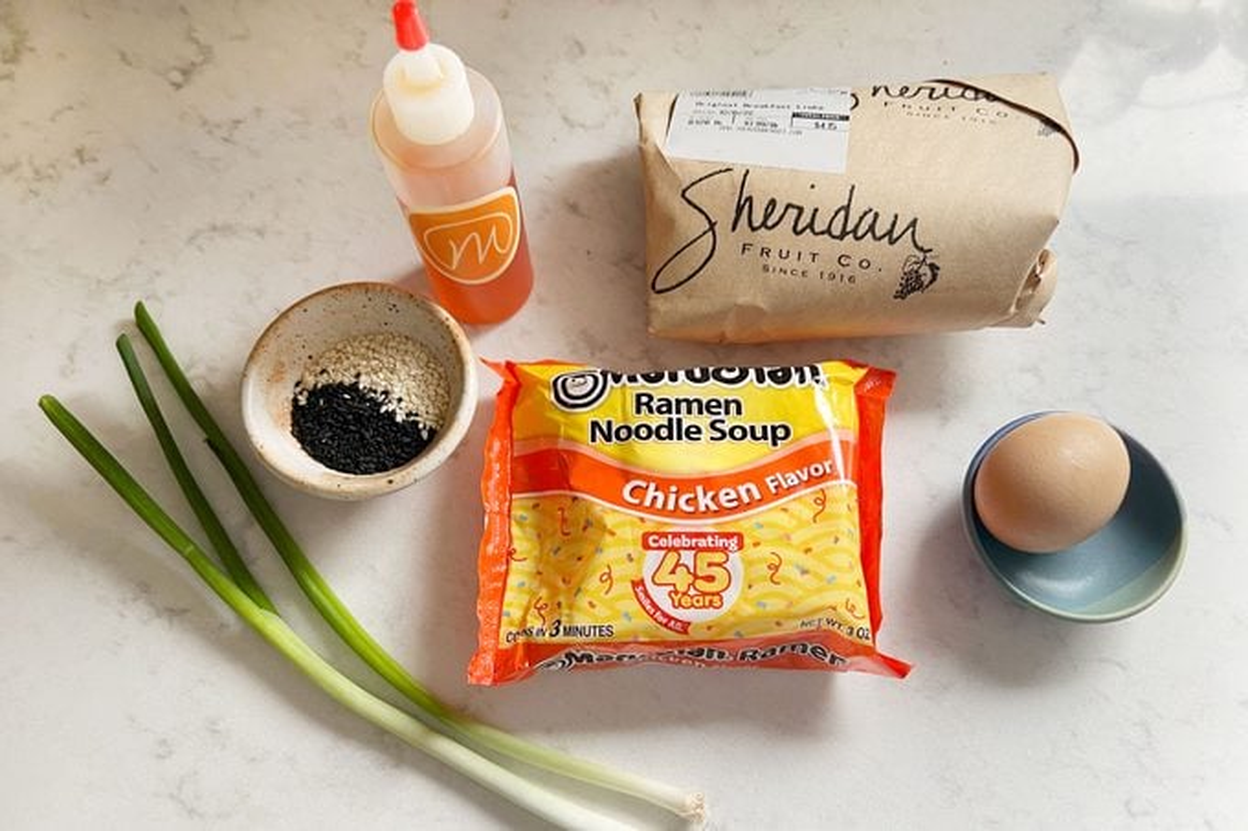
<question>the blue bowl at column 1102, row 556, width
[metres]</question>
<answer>Just about 0.076 m.</answer>
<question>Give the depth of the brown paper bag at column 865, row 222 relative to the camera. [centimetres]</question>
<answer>55.5 cm or so.</answer>
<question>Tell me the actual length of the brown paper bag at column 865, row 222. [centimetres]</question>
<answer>It comes to about 15.3 cm.</answer>
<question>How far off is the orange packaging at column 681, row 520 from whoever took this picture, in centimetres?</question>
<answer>It's about 54.1 cm away.</answer>
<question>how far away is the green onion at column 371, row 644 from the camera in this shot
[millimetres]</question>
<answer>It's roughly 559 mm from the lens.</answer>
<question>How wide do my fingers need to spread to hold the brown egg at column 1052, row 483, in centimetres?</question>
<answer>Approximately 4.4 cm.</answer>
